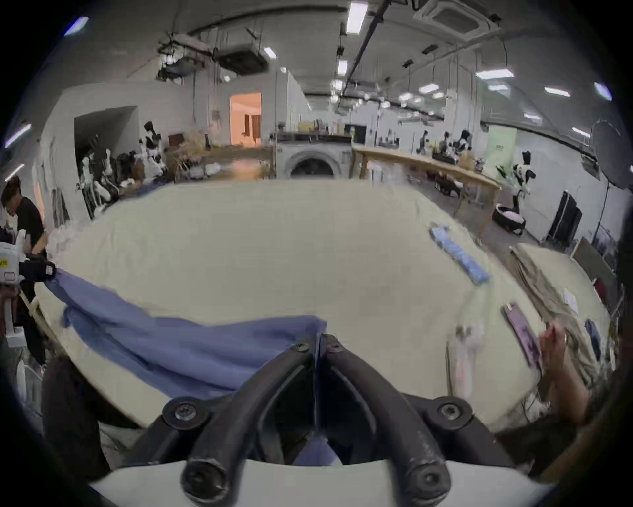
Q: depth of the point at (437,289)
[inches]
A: 13.0
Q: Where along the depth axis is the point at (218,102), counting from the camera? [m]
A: 4.242
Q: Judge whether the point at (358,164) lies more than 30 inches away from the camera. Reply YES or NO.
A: YES.
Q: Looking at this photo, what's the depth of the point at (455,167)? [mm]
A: 1433
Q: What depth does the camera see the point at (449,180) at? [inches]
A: 121.4
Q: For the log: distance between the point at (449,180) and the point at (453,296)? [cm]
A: 406.6
